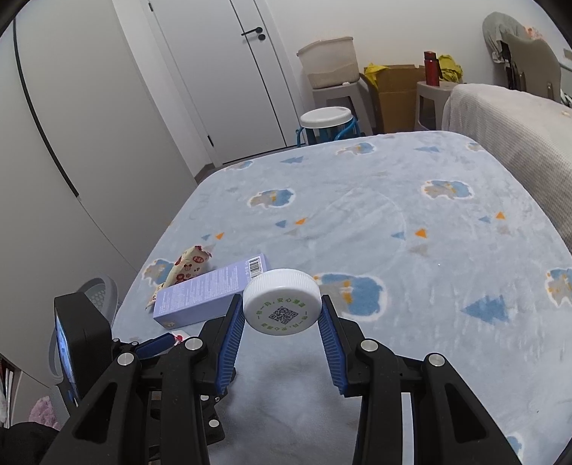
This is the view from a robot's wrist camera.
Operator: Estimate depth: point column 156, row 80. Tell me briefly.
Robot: It's roughly 130.5 centimeters from the lens.
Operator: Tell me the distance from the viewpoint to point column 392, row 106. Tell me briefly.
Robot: Depth: 112.6 centimeters.
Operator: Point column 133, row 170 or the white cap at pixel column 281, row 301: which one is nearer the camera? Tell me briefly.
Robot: Looks like the white cap at pixel column 281, row 301.
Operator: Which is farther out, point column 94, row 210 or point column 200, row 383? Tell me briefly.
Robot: The more distant is point column 94, row 210.
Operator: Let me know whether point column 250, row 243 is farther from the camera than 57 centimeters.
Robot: nope
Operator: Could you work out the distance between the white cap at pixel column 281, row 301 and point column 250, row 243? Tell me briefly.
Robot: Straight line: 22.9 centimeters.
